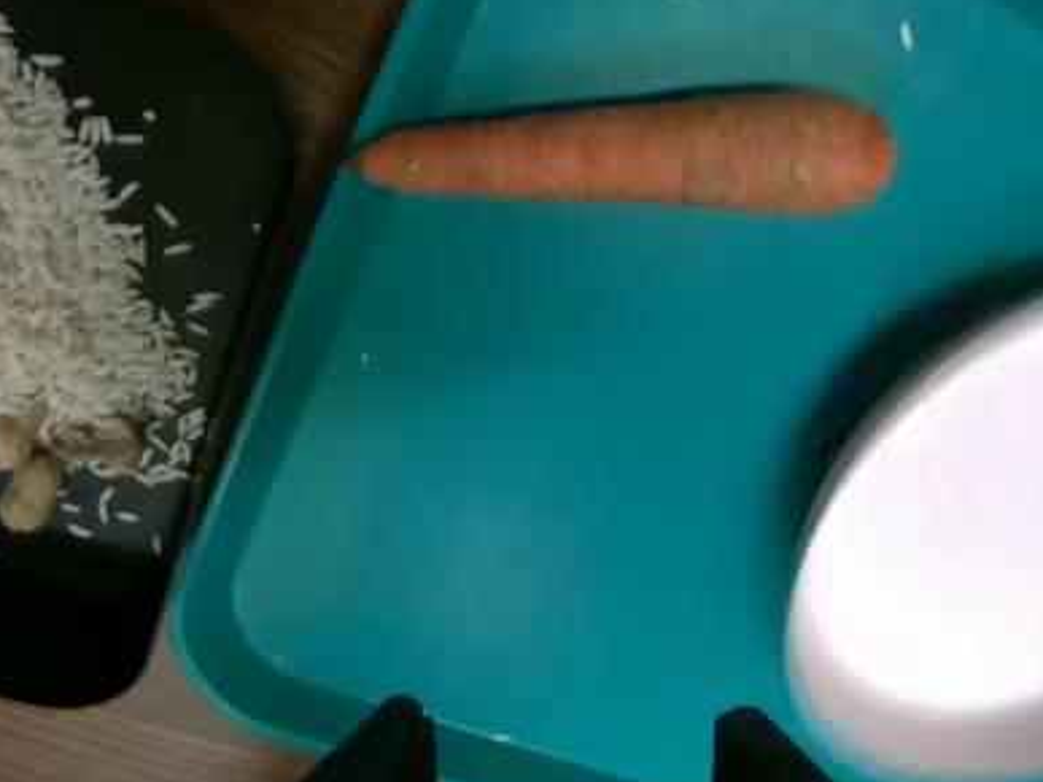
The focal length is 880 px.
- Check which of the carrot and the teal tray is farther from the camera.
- the teal tray
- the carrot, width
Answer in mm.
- 21 mm
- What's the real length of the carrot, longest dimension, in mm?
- 127 mm
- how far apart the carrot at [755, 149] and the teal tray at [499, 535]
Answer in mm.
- 137 mm
